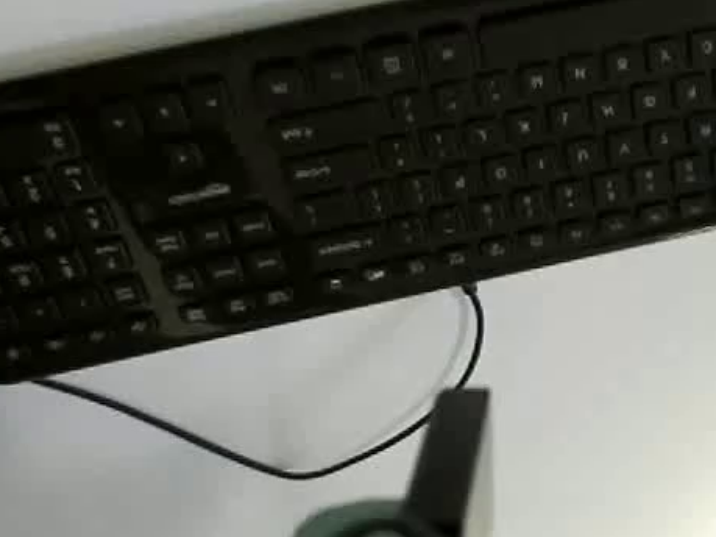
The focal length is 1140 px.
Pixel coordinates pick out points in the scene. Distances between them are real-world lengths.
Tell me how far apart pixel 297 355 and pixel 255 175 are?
0.355 ft

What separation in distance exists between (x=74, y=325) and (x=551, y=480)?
0.26 meters

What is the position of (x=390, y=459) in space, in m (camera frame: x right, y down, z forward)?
(0.018, 0.104, 0.625)

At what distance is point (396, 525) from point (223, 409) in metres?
0.50

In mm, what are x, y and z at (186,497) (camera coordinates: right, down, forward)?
(-90, 124, 641)

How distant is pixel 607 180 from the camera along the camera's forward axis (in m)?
0.51

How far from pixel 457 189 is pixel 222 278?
0.378 ft

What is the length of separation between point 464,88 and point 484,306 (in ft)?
0.40

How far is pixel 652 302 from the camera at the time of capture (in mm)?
568

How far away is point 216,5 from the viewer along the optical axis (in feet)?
1.62

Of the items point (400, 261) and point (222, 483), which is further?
point (222, 483)

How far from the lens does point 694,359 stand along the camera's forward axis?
1.922 ft

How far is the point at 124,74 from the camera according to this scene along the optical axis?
50.2 centimetres

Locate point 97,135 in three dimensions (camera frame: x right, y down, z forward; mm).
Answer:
(-107, -56, 514)

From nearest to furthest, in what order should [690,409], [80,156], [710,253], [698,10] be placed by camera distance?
[698,10], [80,156], [710,253], [690,409]

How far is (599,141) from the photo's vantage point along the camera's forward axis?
0.51 m

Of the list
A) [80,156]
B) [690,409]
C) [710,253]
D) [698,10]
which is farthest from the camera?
[690,409]

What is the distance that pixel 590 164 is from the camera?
0.51m

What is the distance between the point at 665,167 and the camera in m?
0.51

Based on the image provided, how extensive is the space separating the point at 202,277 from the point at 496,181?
0.14 m

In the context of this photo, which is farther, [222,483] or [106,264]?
[222,483]

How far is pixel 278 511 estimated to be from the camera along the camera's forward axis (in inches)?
25.50
